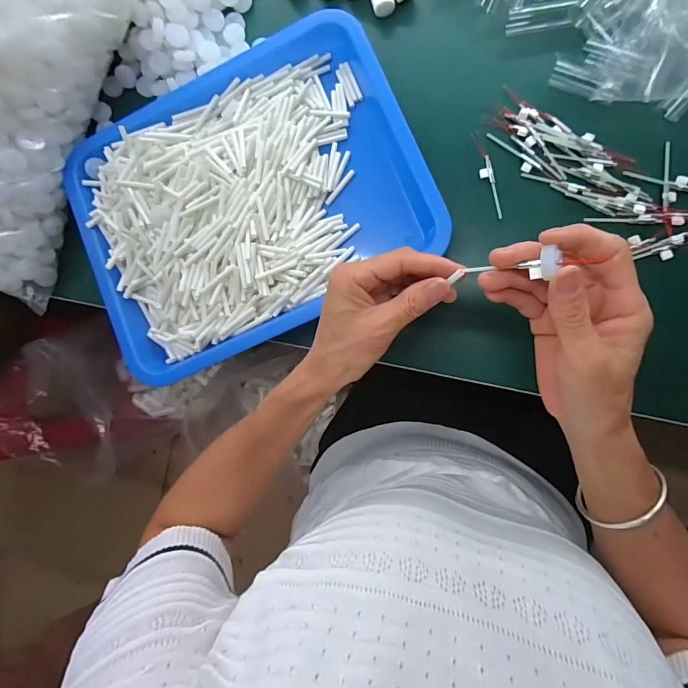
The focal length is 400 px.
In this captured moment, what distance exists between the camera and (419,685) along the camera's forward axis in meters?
0.205

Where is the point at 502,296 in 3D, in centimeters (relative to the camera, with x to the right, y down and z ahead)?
(10.4, -3.2, 24.8)

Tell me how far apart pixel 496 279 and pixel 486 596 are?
0.629ft

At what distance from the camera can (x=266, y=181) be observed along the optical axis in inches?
14.40

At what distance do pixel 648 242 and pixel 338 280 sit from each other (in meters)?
0.266

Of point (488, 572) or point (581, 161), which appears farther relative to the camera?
point (581, 161)

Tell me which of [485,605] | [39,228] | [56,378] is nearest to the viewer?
[485,605]

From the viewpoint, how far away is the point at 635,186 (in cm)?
30.5

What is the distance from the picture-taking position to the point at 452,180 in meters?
0.358

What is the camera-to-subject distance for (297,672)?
21.0 cm

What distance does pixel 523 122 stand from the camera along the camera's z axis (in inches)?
12.84

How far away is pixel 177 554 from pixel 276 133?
1.181 feet

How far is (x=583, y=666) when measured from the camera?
21.8cm

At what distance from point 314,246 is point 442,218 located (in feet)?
0.394

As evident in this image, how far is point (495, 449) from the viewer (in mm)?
468

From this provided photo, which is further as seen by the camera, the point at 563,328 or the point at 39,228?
the point at 39,228

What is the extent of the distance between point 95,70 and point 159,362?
294 mm

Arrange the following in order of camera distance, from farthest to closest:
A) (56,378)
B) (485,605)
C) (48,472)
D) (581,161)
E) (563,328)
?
(48,472) > (56,378) > (581,161) > (485,605) > (563,328)

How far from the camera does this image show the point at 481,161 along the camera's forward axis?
0.342 metres

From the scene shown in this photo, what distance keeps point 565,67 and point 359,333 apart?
0.295m

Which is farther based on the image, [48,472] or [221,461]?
[48,472]

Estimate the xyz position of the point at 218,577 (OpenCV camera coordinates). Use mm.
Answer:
(-92, 174, 324)

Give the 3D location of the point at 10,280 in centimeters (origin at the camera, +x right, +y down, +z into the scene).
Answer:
(-33.1, -6.7, 42.1)
